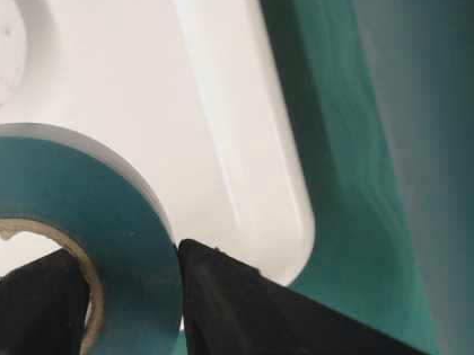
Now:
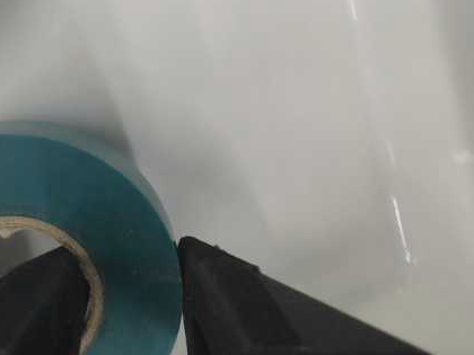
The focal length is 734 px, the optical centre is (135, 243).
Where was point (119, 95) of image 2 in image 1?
[89, 132]
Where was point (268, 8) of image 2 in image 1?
[161, 90]
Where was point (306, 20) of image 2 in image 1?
[180, 96]
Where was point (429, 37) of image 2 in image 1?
[237, 105]
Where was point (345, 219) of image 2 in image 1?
[205, 196]
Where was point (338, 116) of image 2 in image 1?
[198, 143]
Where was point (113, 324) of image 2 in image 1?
moved
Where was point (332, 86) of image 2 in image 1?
[195, 128]
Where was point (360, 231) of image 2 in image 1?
[213, 202]
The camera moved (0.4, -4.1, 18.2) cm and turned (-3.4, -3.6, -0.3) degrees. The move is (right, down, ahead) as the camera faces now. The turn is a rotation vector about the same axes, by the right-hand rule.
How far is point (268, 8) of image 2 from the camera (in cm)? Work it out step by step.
Same point in image 1: (161, 90)
Lens distortion: small
With the camera's turn undone = (161, 90) rotated by (3.4, 3.6, 0.3) degrees = (209, 43)
Shift in x = 209 − 268 = -59 px
Pixels from centre = 209 − 135 = 74 px
Depth = (focal length × move right − pixels from centre × move ahead) / shift = (734 × 0.4 − 74 × 18.2) / (-59) = (293.6 − 1346.8) / (-59) = -1053.2 / (-59) = 17.9 cm
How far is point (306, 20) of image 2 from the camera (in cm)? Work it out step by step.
Same point in image 1: (180, 96)
Lens distortion: small
With the camera's turn undone = (180, 96) rotated by (3.4, 3.6, 0.3) degrees = (228, 49)
Shift in x = 228 − 306 = -78 px
Pixels from centre = 228 − 135 = 93 px
Depth = (focal length × move right − pixels from centre × move ahead) / shift = (734 × 0.4 − 93 × 18.2) / (-78) = (293.6 − 1692.6) / (-78) = -1399 / (-78) = 17.9 cm
